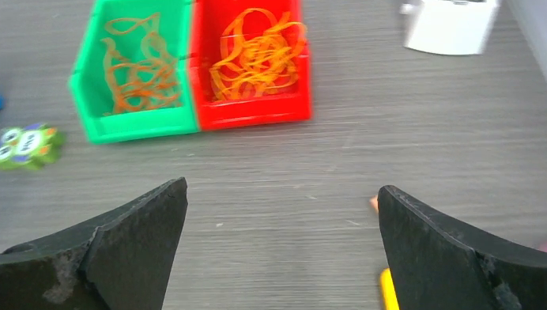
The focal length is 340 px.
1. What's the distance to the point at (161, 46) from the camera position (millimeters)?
The point at (161, 46) lies at roughly 460 mm from the camera.
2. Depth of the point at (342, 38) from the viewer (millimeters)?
Seen from the camera, the point at (342, 38) lies at a depth of 453 mm.
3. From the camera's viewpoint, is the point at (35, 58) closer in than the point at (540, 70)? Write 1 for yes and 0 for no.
0
